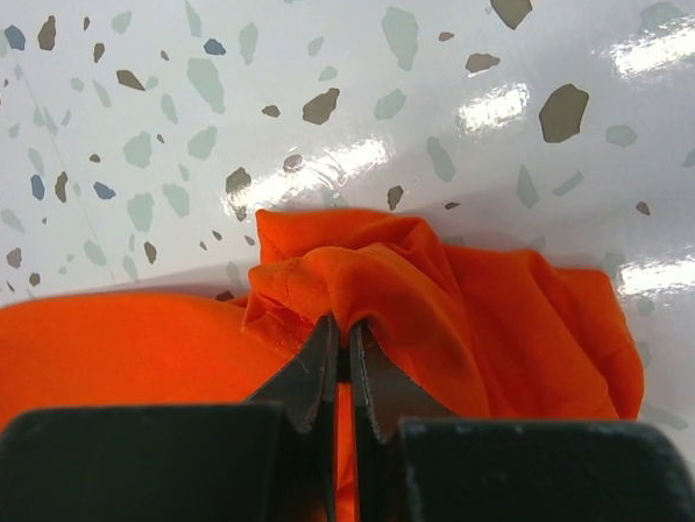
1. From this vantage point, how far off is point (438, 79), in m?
0.168 metres.
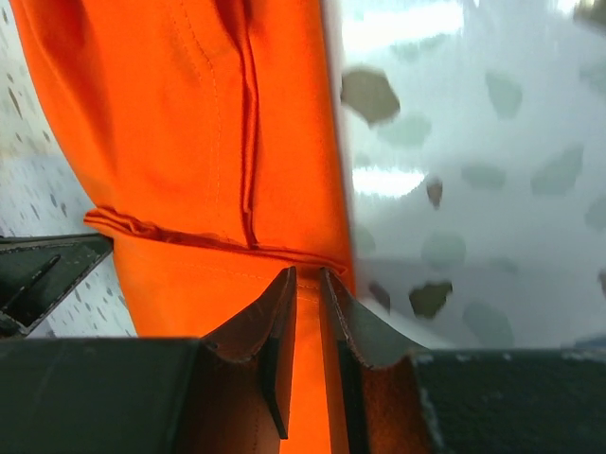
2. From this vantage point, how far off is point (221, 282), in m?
0.202 metres.
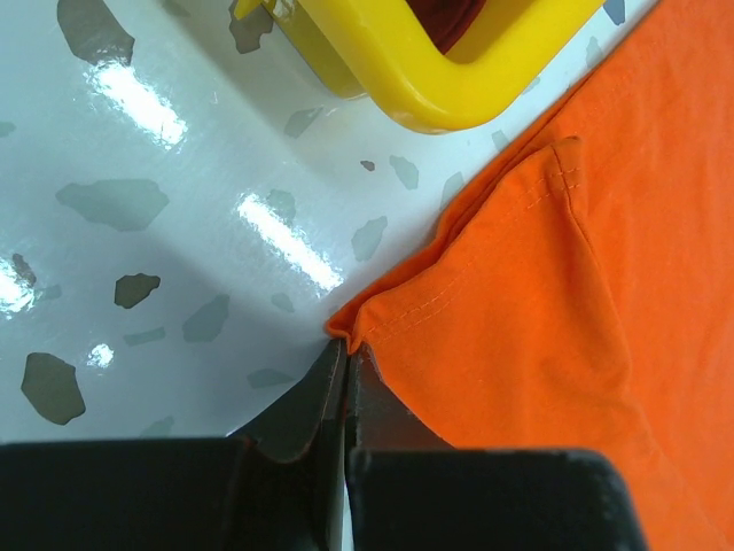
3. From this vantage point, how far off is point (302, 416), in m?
0.086 metres.
